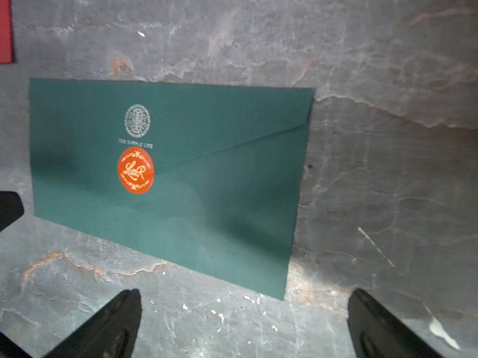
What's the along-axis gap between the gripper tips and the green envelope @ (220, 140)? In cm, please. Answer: 6.3 centimeters
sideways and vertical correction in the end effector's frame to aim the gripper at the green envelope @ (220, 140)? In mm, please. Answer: left 15 millimeters and up 48 millimeters
